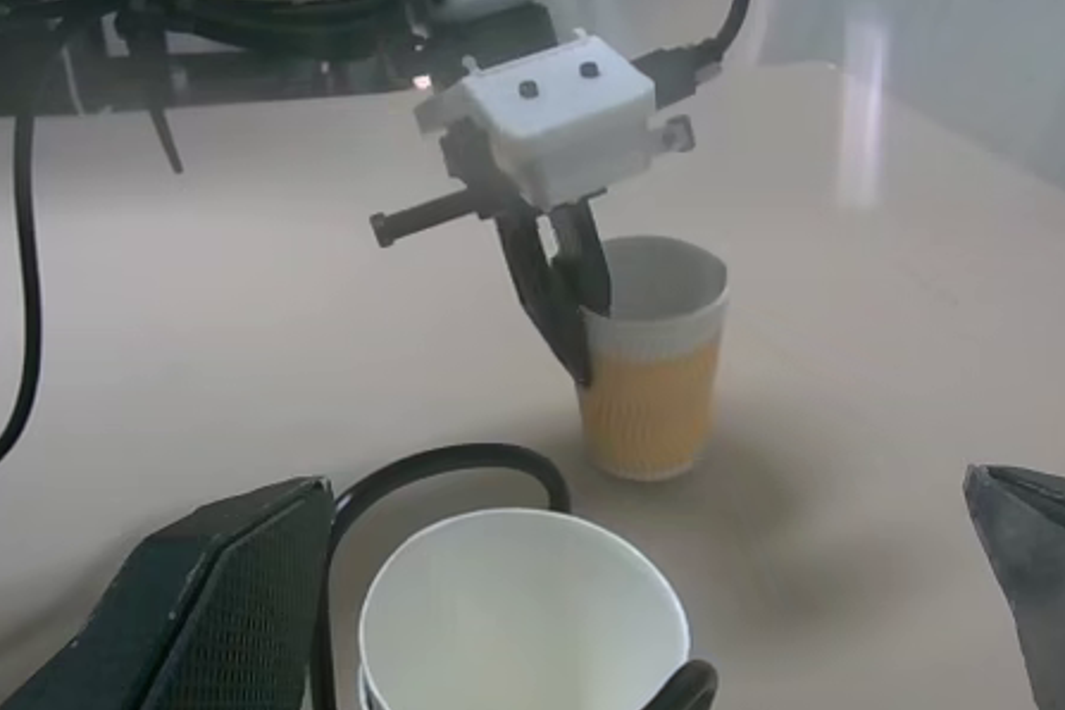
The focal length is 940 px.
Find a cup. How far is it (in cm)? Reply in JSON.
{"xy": [644, 406], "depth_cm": 38.1}
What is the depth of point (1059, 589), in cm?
8.3
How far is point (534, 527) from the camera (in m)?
0.232
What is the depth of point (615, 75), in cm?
28.1
